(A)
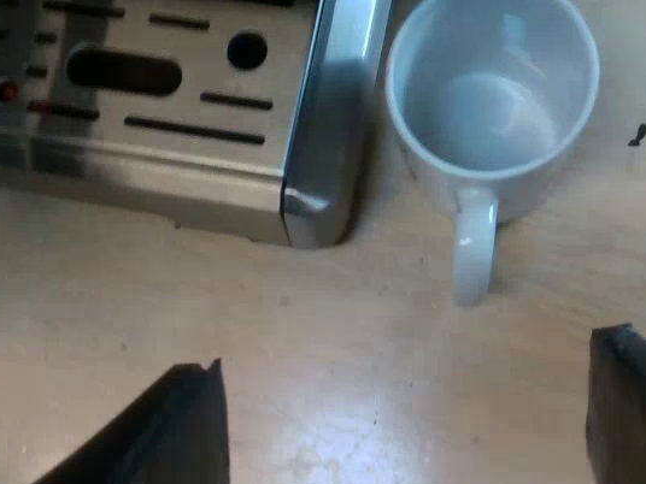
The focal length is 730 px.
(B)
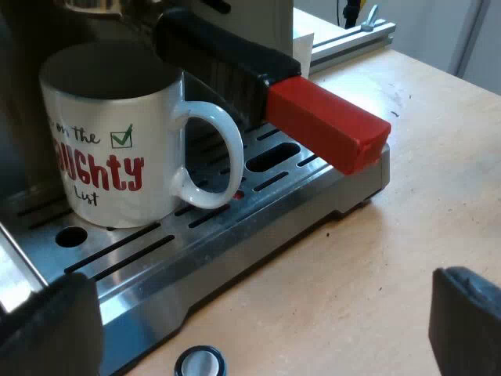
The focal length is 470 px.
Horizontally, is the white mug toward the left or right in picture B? left
